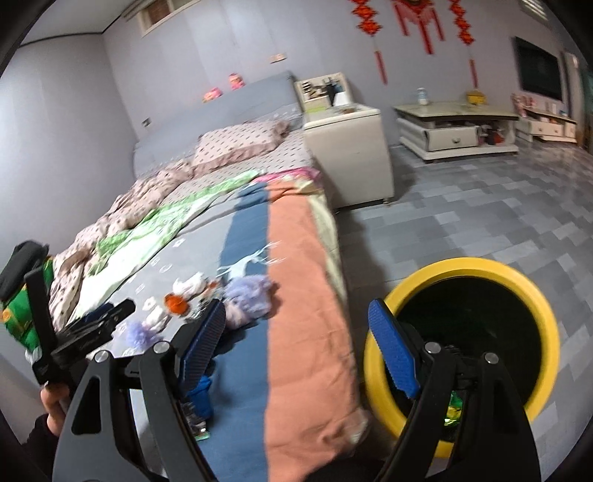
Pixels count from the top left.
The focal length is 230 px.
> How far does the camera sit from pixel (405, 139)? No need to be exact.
approx. 2008 mm
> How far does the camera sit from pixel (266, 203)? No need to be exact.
approx. 660 mm
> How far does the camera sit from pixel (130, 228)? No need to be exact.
approx. 1191 mm
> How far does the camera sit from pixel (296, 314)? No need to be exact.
approx. 338 mm
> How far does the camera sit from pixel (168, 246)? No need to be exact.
approx. 722 mm
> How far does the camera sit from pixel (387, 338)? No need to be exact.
approx. 90 mm
